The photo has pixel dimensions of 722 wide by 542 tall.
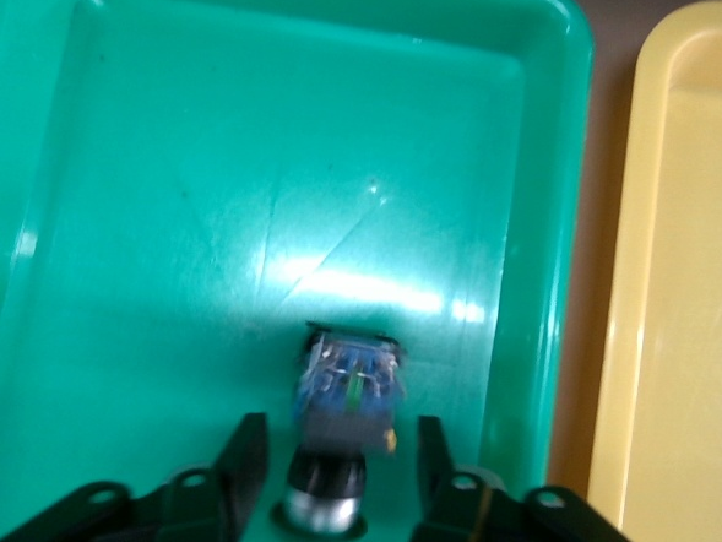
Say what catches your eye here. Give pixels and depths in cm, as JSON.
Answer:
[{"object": "button", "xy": [347, 396], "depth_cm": 15.9}, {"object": "green tray", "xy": [166, 158], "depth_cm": 21.2}]

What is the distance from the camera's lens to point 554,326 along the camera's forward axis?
0.610 feet

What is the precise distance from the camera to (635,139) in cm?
19.0

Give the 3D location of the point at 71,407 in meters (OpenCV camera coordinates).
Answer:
(-0.122, 0.058, 0.202)

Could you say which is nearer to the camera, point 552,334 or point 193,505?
point 193,505

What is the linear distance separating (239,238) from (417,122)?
9.6 cm

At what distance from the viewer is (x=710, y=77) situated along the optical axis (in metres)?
0.215

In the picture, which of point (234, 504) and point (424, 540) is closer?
point (424, 540)

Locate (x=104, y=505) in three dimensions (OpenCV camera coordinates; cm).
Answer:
(-5.6, 5.2, 10.5)

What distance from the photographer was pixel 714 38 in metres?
0.197

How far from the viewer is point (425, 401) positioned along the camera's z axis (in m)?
0.203

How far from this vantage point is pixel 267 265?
0.683 ft

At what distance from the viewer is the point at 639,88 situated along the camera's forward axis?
0.192 meters

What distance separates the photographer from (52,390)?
0.665 ft

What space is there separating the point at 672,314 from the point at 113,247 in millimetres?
250

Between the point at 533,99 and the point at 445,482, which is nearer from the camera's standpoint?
the point at 445,482

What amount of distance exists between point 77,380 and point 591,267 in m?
0.228

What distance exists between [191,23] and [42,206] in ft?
0.346
